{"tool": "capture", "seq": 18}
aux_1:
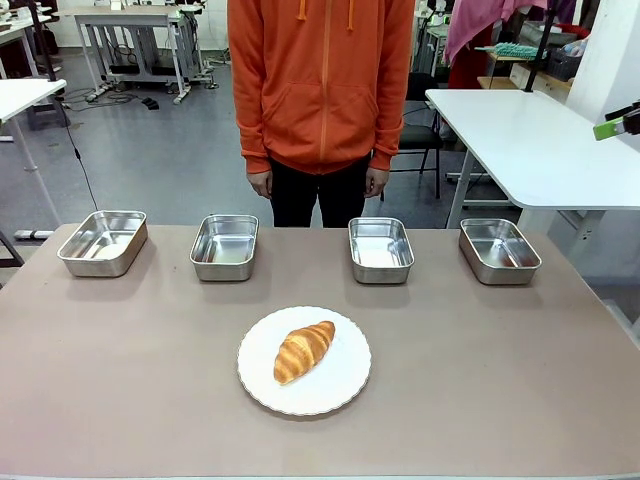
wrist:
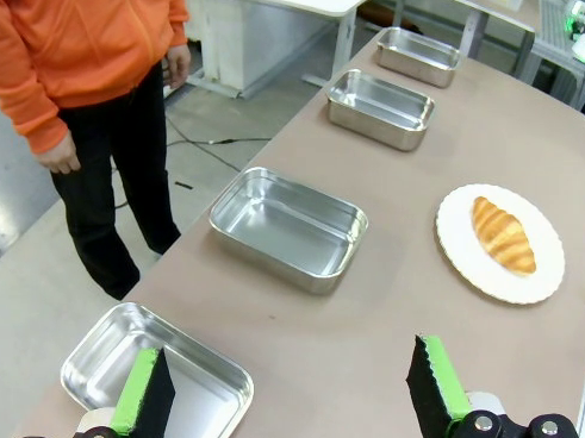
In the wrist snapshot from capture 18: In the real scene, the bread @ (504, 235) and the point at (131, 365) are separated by 52.7 centimetres, point to point.
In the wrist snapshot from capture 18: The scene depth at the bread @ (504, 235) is 57.7 centimetres.
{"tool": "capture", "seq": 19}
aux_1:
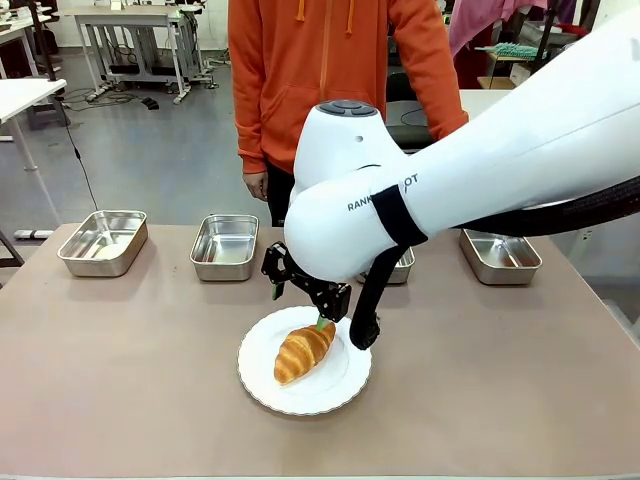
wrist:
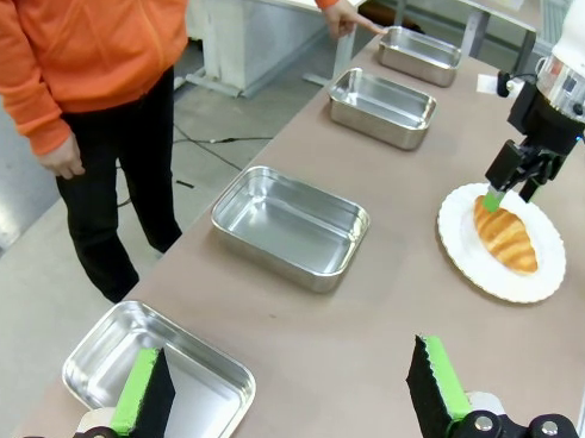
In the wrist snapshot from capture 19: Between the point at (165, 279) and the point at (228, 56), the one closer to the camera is the point at (165, 279).
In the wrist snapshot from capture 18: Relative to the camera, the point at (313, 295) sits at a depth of 53.4 centimetres.
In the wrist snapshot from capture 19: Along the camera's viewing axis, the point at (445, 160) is 72.6 centimetres out.
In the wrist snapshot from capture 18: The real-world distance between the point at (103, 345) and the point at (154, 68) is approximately 70.0 centimetres.
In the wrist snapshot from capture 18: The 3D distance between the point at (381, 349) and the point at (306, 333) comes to 9.2 centimetres.
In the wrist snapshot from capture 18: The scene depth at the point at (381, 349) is 49.2 centimetres.
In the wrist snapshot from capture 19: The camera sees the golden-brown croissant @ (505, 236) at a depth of 57.9 centimetres.
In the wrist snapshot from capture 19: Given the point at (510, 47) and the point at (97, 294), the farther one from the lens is the point at (510, 47).
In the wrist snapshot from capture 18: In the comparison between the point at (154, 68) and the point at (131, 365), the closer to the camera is the point at (131, 365).
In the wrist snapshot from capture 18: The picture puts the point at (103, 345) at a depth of 42.1 centimetres.
